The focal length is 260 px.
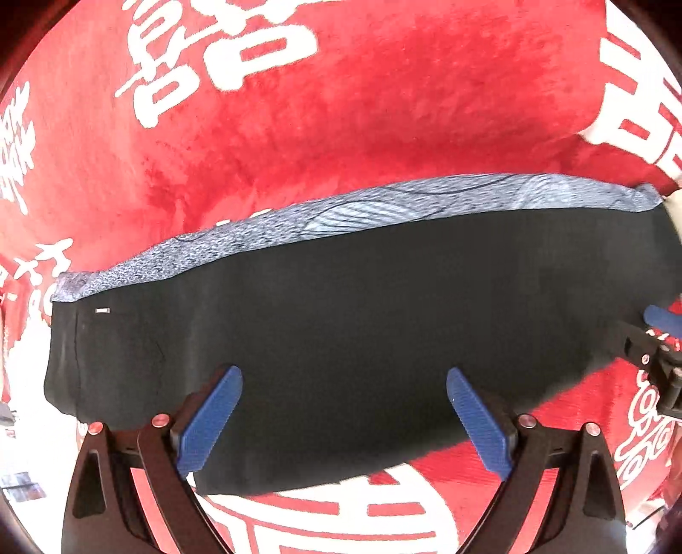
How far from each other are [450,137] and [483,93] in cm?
4.7

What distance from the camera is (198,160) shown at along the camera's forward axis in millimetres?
173

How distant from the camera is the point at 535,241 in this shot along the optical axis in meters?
0.16

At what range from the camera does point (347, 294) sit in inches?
6.85

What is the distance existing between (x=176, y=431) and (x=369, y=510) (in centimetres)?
14.5

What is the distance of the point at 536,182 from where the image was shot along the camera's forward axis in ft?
0.54

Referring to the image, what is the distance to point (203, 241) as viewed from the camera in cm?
19.1

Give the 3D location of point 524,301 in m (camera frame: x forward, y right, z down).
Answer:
(0.150, 0.124, 0.008)

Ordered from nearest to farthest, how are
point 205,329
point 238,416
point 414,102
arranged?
point 414,102 → point 238,416 → point 205,329

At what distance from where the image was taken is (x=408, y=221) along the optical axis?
181 mm

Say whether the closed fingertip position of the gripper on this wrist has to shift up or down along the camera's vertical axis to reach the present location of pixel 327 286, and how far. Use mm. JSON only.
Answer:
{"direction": "up", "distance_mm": 38}

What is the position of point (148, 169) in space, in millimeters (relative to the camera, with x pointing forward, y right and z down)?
(167, -173, -108)

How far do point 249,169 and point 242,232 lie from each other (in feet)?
0.20

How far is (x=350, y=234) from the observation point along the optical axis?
186 mm

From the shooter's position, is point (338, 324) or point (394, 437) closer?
point (394, 437)

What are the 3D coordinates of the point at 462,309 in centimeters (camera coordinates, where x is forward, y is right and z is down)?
(15.7, 7.6, 1.2)

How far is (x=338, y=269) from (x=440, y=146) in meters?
0.12

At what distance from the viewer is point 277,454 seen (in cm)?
14.6

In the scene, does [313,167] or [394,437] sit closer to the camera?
[394,437]

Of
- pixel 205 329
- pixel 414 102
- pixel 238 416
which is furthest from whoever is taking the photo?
pixel 205 329

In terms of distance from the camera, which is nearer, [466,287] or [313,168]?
[466,287]

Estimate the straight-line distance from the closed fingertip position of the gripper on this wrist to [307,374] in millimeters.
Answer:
45

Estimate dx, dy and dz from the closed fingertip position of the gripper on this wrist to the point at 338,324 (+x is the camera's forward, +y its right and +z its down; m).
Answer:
(0.039, -0.003, -0.013)

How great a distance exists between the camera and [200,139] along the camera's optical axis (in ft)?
0.50

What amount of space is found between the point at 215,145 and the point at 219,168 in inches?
1.11

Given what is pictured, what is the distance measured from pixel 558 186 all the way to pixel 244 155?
271 millimetres

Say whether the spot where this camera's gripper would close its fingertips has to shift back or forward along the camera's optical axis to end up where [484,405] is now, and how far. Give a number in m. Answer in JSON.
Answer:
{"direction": "back", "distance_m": 0.054}
